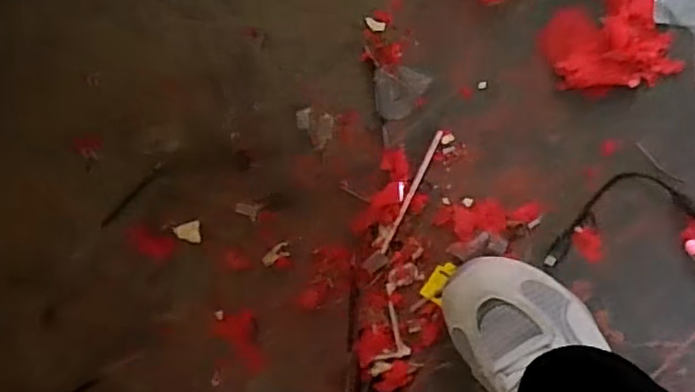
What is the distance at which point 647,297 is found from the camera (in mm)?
496

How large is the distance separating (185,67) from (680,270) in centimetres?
46.4

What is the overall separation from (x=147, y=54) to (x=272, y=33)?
123mm

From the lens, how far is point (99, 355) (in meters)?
0.741

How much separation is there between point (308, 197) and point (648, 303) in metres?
0.301

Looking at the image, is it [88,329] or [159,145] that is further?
[88,329]

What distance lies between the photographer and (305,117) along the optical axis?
0.558m

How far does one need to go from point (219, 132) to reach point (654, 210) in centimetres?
38.2

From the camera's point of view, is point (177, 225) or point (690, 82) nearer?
point (690, 82)

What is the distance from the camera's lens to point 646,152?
0.491 m

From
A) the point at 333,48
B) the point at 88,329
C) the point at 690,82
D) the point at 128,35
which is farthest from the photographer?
the point at 88,329

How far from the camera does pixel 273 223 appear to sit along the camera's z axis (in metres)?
0.570

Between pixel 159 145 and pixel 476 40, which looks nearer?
pixel 476 40

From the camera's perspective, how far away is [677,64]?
47.9 cm

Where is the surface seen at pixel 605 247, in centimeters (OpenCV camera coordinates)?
(21.3, 4.2, 50.2)

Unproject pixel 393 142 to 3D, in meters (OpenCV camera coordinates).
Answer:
(0.040, -0.046, 0.535)

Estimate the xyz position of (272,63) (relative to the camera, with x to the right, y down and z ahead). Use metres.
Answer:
(-0.068, -0.119, 0.566)

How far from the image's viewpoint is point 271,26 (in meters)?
0.566

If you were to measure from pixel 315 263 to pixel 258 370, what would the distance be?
118 millimetres

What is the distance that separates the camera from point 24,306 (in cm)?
68.3

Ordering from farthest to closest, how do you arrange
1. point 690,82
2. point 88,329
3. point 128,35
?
point 88,329
point 128,35
point 690,82

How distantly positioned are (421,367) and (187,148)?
0.290 metres

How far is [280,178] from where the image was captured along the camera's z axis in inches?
22.28
